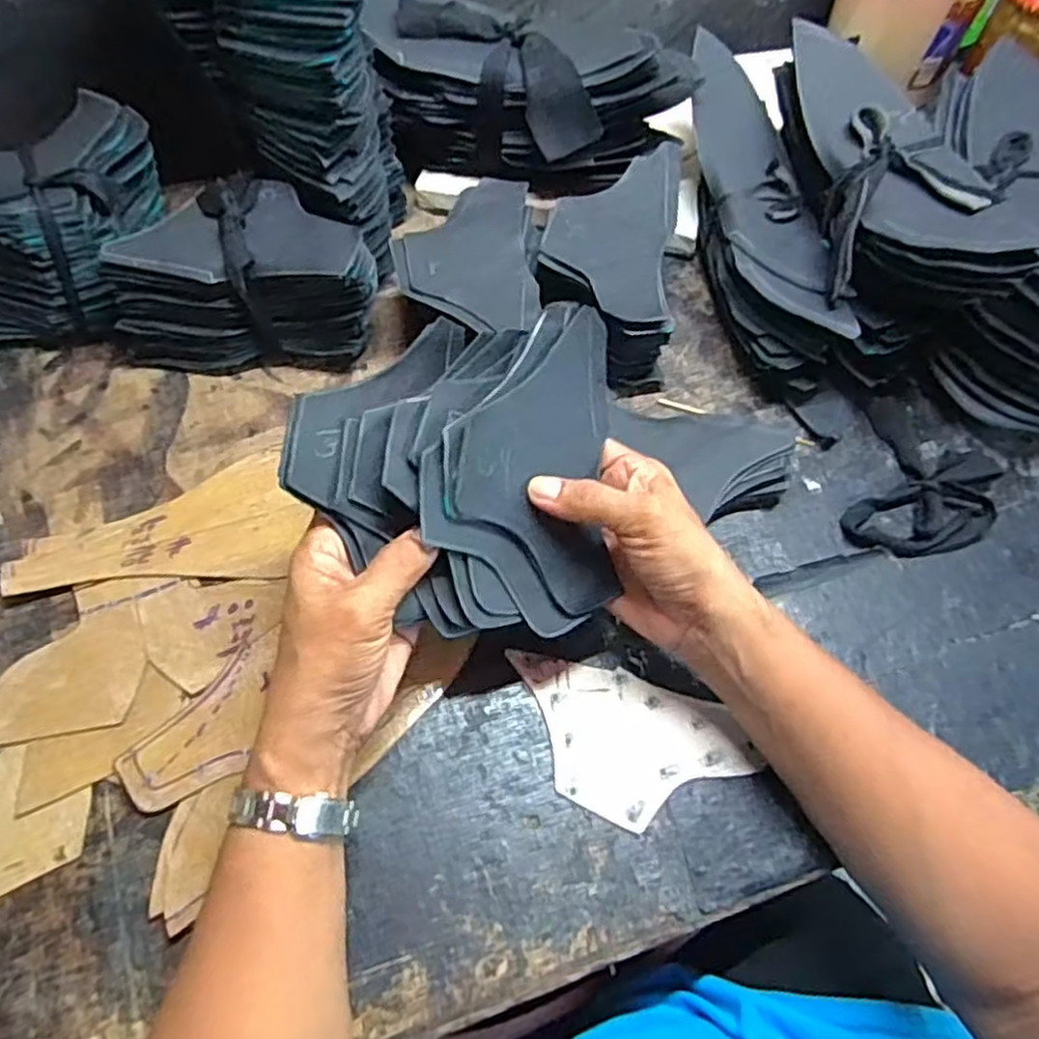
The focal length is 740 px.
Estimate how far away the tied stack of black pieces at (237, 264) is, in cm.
48.7
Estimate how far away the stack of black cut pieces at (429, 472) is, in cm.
36.0
